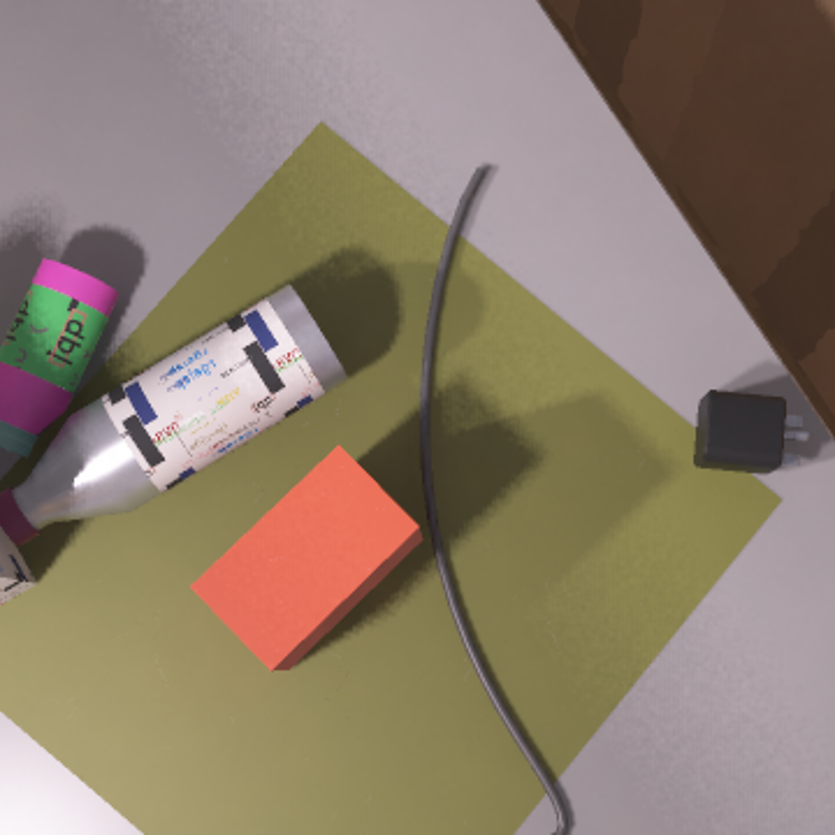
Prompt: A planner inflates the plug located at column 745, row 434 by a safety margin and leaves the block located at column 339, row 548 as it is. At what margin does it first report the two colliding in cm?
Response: 15.9 centimetres

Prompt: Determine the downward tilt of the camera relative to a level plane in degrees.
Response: 82°

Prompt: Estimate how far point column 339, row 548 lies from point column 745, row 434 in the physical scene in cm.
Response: 23.1 centimetres

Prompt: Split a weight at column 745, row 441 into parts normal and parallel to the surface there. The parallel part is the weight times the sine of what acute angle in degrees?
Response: 2°

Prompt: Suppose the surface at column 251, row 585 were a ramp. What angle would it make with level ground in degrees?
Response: 0°

